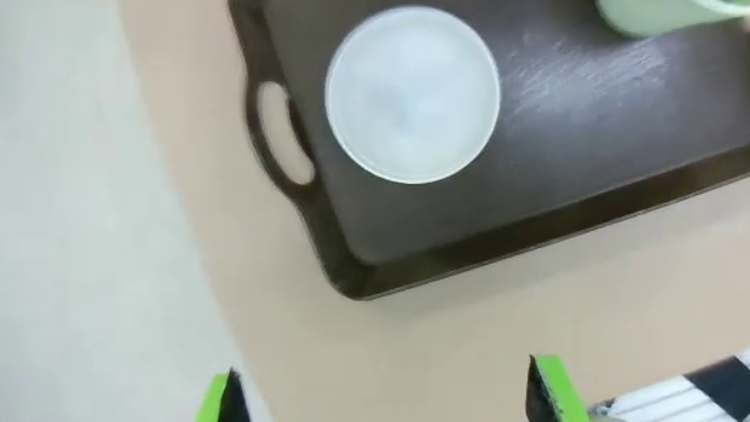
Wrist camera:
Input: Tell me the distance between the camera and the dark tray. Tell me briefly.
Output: About 0.363 m from the camera.
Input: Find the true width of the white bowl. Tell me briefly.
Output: Looks like 0.116 m.
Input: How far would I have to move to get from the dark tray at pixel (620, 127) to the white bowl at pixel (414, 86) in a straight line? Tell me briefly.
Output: Close to 0.157 m.
